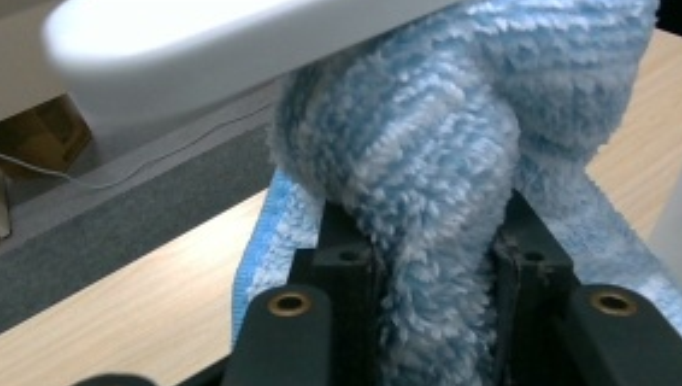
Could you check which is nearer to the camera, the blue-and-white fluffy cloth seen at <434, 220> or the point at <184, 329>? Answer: blue-and-white fluffy cloth seen at <434, 220>
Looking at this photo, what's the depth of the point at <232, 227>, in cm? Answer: 49.0
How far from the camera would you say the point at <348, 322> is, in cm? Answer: 7.9
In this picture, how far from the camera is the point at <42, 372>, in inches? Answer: 16.5
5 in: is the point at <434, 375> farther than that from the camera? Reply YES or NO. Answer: NO
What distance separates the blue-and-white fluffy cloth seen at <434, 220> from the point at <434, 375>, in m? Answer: 0.026
